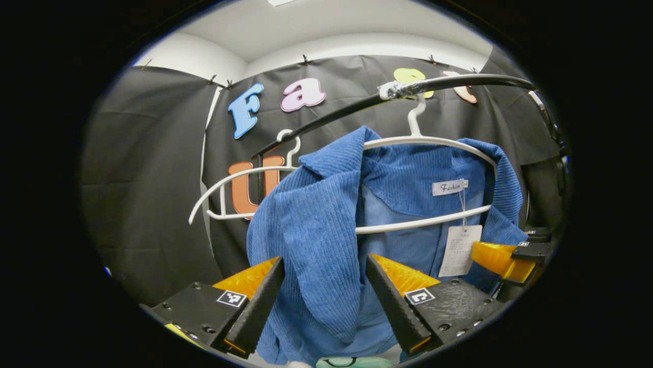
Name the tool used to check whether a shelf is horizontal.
A spirit level.
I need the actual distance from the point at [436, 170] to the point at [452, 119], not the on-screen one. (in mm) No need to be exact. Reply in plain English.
About 594 mm.
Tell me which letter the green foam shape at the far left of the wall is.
It's blue, not green, and it's an F.
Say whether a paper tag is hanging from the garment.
Yes, it is.
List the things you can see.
Corduroy garment, hangers, rail, colorful letters, dark curtains, gripper fingers.
